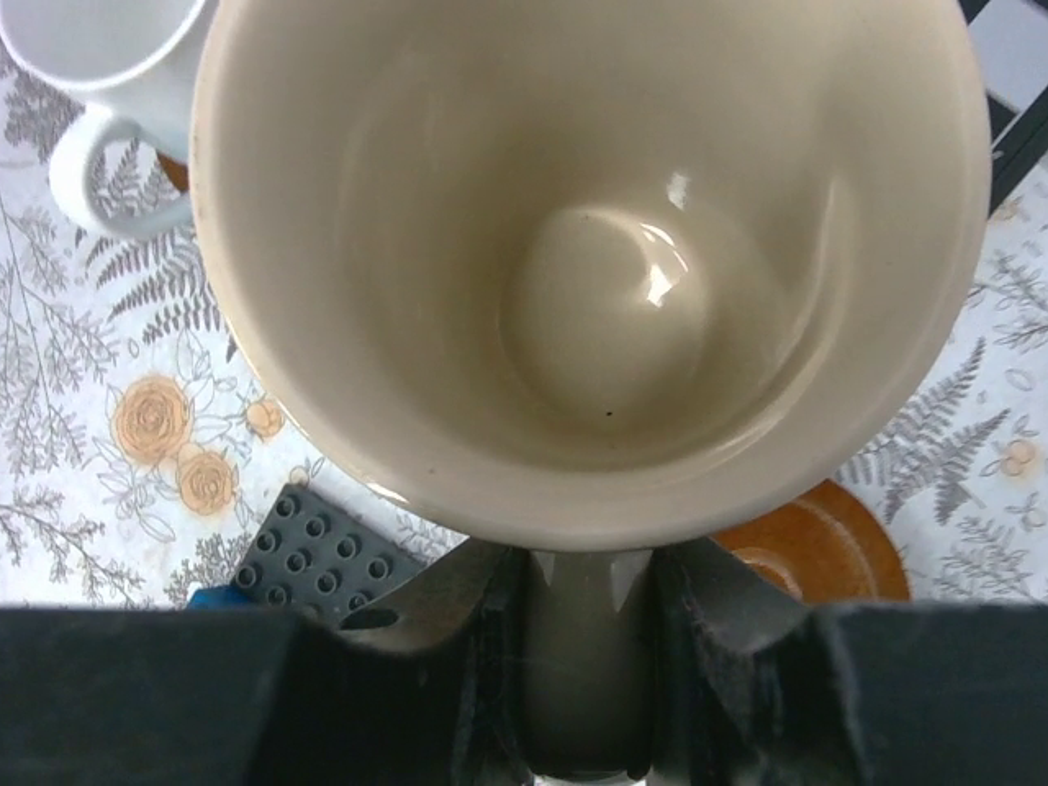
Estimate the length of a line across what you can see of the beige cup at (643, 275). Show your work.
True size: about 8.8 cm
Opposite edges: (208, 275), (970, 275)
Size in pixels = 970 - 208 = 762 px
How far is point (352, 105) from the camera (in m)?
0.100
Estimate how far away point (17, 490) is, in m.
0.326
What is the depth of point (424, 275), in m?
0.121
